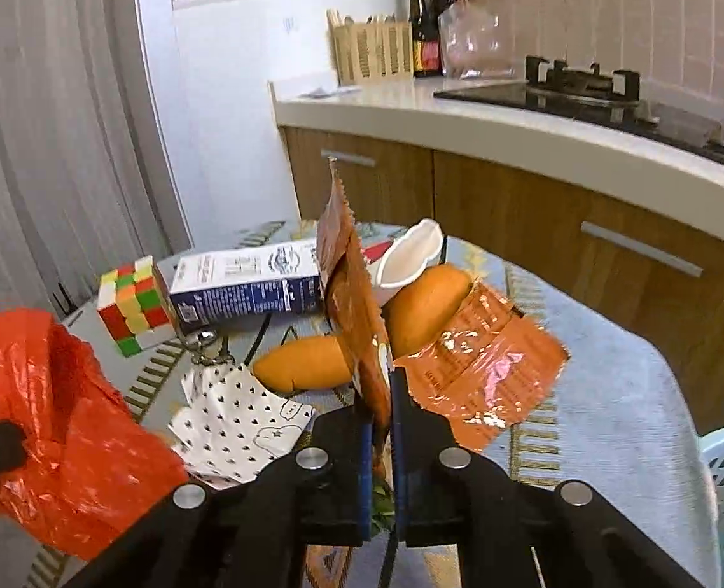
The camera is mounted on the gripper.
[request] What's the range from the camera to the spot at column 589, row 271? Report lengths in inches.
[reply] 15.5
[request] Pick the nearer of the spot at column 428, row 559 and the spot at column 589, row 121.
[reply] spot at column 428, row 559
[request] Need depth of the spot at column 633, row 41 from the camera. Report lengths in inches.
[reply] 22.4
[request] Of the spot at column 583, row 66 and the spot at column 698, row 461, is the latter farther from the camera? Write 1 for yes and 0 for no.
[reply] 0
